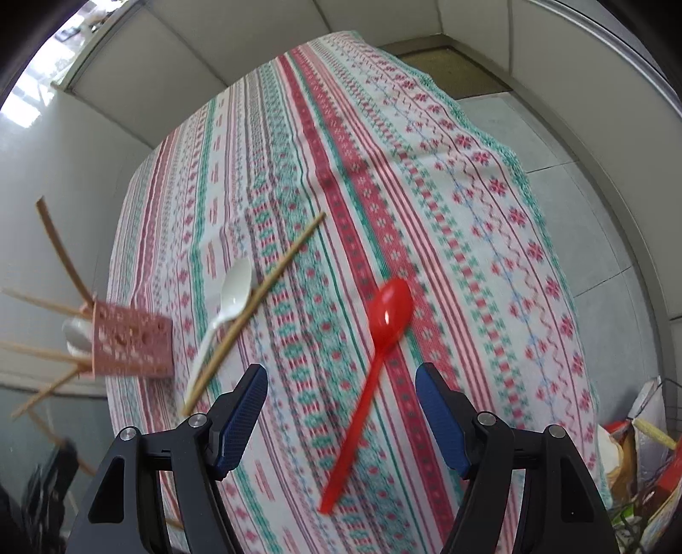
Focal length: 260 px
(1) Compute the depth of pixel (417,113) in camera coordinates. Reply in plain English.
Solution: The distance between the lens and pixel (417,113) is 199 mm.
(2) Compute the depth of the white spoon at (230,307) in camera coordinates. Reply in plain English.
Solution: The distance between the lens and the white spoon at (230,307) is 212 mm.
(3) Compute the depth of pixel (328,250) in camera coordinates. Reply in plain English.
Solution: The distance between the lens and pixel (328,250) is 201 mm.
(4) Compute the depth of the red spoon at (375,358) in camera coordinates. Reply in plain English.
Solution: The distance between the lens and the red spoon at (375,358) is 173 mm.
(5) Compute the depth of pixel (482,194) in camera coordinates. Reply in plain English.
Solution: The distance between the lens and pixel (482,194) is 166 mm.
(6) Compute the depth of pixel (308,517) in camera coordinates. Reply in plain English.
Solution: The distance between the lens and pixel (308,517) is 162 mm.
